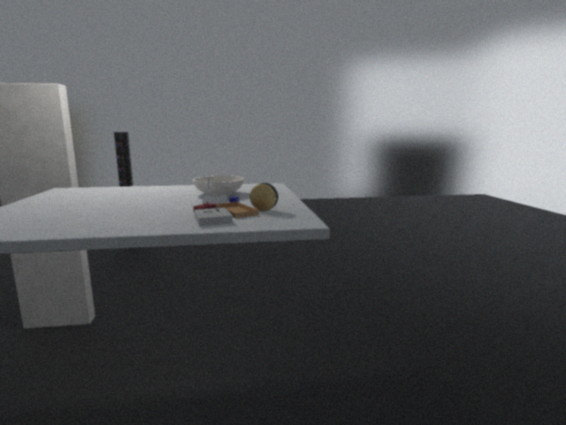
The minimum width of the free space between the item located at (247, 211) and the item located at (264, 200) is 1.1 centimetres.
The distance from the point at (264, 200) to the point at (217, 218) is 19.1 centimetres.
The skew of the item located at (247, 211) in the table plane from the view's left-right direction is 58 degrees.
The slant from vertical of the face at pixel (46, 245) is 0 degrees.
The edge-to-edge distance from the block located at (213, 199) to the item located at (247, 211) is 3.7 centimetres.
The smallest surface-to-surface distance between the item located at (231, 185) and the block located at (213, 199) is 5.1 centimetres.
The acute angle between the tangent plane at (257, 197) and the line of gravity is 0 degrees.
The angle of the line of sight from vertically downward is 77 degrees.
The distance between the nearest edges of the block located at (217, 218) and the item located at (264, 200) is 8.9 centimetres.
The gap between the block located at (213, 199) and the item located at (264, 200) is 12.1 centimetres.
